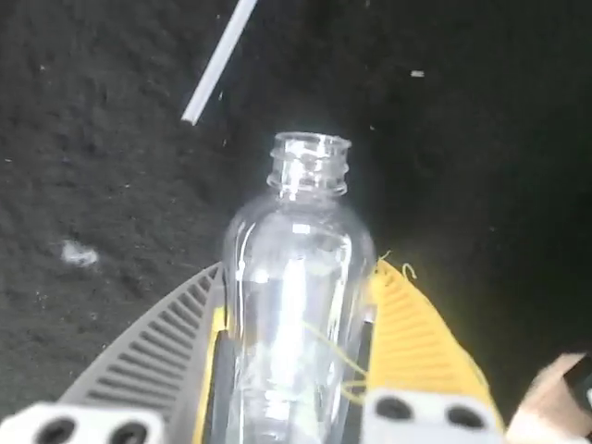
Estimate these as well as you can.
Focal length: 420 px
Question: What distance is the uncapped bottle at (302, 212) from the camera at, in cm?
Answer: Roughly 11.4cm from the viewpoint.

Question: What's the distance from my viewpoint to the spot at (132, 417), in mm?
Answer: Estimated at 72mm.

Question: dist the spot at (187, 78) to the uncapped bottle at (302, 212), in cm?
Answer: Just about 6.2cm.

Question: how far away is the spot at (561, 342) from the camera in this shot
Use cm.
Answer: About 13.7cm.

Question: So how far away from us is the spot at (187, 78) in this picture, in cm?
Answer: Approximately 13.8cm.

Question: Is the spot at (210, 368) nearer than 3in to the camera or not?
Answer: no

